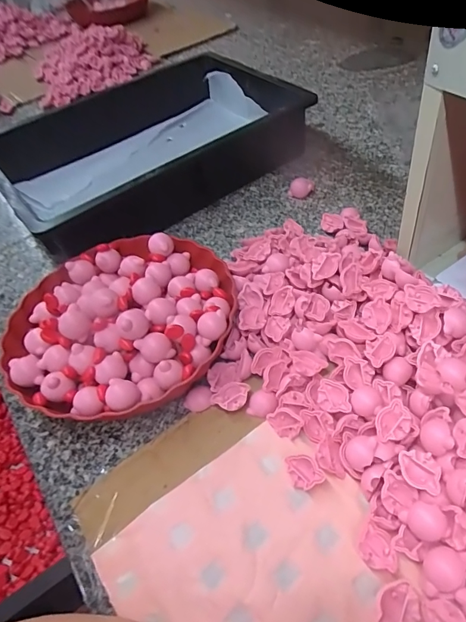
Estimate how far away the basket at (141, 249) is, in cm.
44.7
